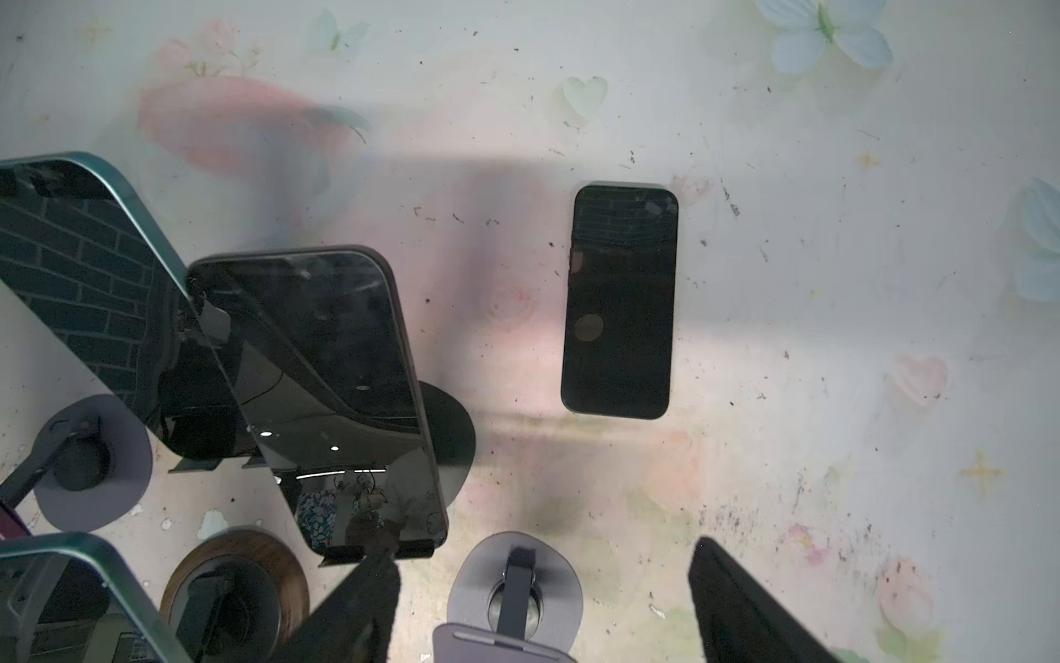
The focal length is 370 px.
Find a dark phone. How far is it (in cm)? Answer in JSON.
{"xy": [624, 236], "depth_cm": 25.7}
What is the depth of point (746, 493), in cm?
24.5
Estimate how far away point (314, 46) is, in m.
0.289
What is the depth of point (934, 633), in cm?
23.4
